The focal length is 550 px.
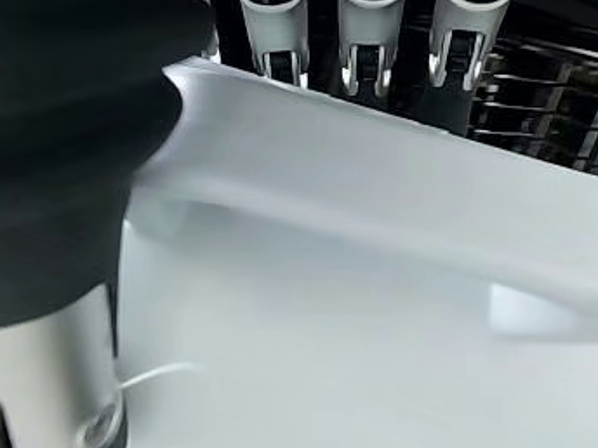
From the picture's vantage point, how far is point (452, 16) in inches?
4.83

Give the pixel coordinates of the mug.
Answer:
(393,322)

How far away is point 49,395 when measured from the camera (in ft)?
0.261

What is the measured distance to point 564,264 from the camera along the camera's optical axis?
0.090m

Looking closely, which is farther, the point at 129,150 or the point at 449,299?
the point at 449,299

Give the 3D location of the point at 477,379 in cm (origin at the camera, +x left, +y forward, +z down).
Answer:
(-3.4, 10.6, 2.9)

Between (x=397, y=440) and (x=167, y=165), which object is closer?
(x=167, y=165)

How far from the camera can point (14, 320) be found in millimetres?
71

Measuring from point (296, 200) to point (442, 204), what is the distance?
24 mm

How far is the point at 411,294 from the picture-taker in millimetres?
101

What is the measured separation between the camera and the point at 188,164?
8.6 cm

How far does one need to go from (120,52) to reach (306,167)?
4.1 cm

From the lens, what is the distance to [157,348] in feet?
0.352

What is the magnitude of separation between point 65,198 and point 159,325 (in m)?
0.049

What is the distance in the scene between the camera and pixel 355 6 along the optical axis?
131 millimetres

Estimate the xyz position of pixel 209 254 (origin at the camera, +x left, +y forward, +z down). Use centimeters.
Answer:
(1.6, 10.0, 0.5)

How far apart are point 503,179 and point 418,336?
0.033 m
